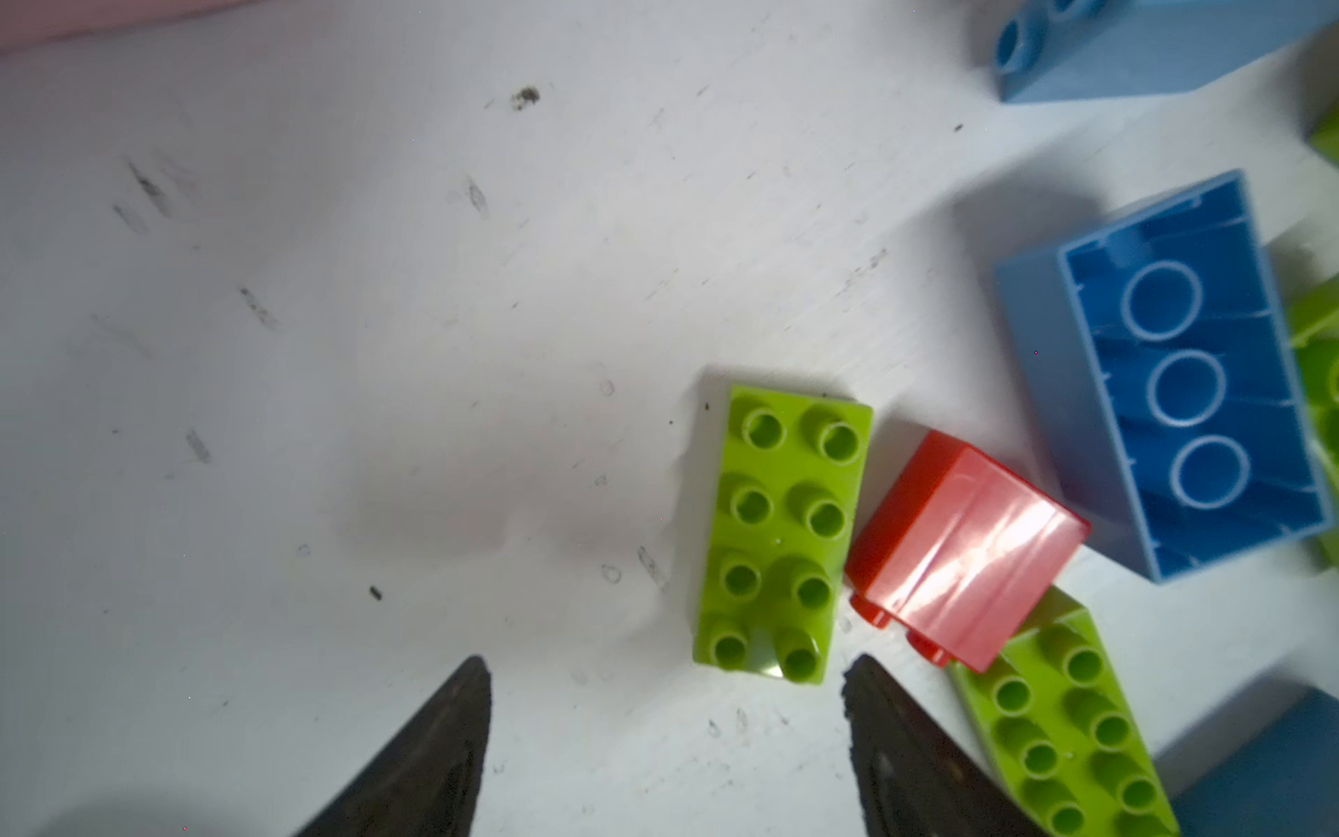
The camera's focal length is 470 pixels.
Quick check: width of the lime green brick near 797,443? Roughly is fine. about 32 mm
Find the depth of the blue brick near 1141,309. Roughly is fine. about 91 mm
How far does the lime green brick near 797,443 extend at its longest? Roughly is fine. about 62 mm
